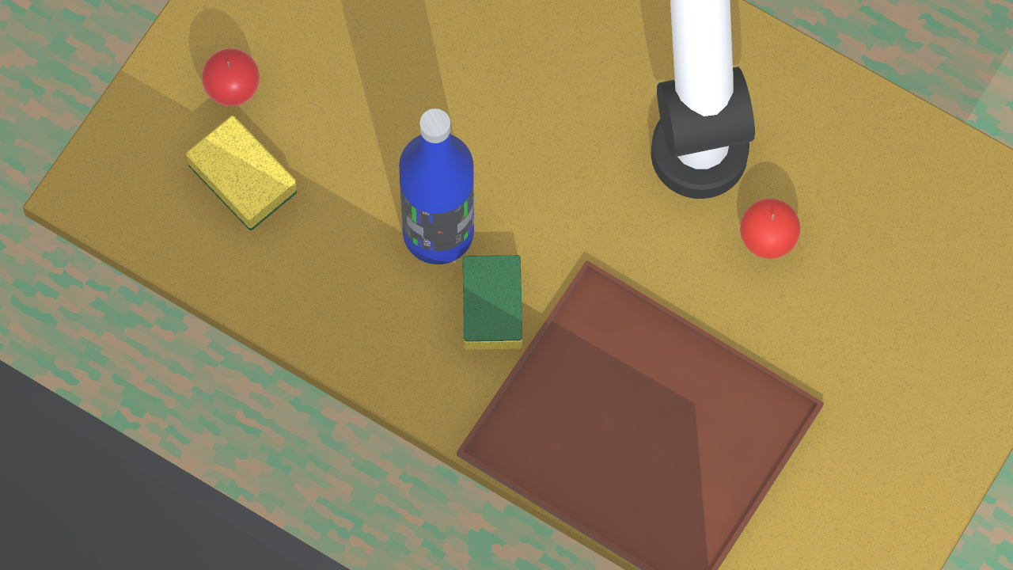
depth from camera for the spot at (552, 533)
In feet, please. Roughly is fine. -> about 15 feet
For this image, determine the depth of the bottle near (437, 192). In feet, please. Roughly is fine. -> about 12 feet
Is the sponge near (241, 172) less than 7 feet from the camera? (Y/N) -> N
